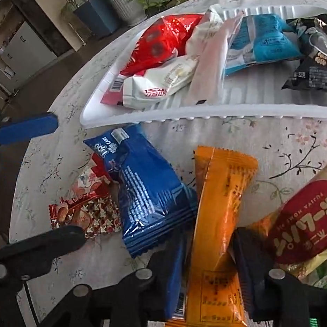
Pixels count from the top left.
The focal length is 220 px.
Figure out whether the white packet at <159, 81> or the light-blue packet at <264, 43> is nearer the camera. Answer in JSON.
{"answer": "light-blue packet"}

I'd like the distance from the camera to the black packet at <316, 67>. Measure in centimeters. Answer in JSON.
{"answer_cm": 11}

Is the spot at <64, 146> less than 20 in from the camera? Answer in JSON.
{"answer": true}

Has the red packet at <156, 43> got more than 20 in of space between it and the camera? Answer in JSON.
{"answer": false}

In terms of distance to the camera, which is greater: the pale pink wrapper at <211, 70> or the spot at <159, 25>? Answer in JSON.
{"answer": "spot at <159, 25>"}

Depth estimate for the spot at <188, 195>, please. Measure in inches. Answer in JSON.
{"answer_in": 5}

